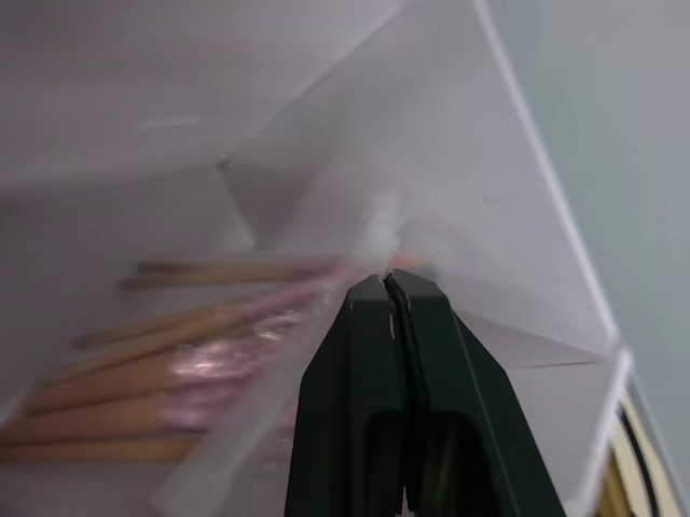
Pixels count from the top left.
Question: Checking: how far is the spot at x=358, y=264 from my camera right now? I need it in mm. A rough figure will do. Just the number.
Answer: 126

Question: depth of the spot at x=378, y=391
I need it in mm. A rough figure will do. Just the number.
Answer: 59

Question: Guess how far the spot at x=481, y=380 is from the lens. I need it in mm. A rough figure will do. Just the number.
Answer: 64

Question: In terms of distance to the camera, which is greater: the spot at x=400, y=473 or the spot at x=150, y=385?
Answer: spot at x=150, y=385

